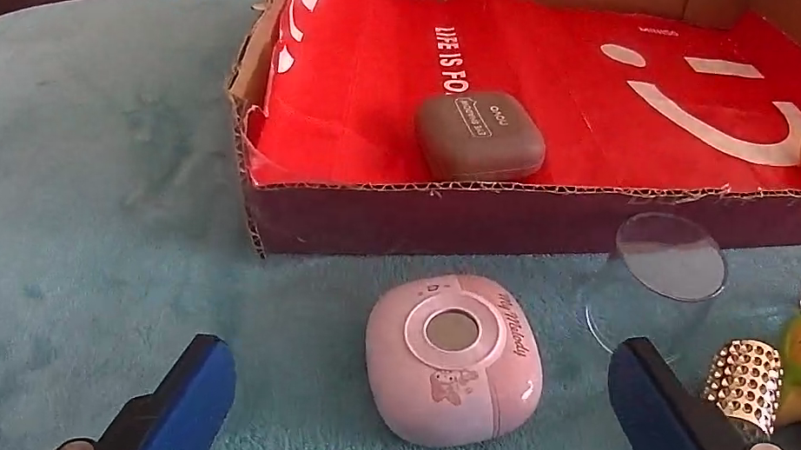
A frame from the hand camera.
Input: Estimate how far from the lens the gold studded cylinder seen at (744, 379) is. Measure in metres. A rough figure will do. Format: JSON
Output: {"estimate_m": 0.12}
Input: How wide does the pink round case measure? Measure in metres. A rough figure will do. Format: JSON
Output: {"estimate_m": 0.04}
Input: Say the depth of the pink round case. Measure in metres. A rough figure will do. Format: JSON
Output: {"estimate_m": 0.13}
Input: Estimate how far the gold studded cylinder seen at (744, 379) lies from the pink round case seen at (454, 371) in the physical scene. Measure in metres. A rough figure will do. Format: JSON
Output: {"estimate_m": 0.08}
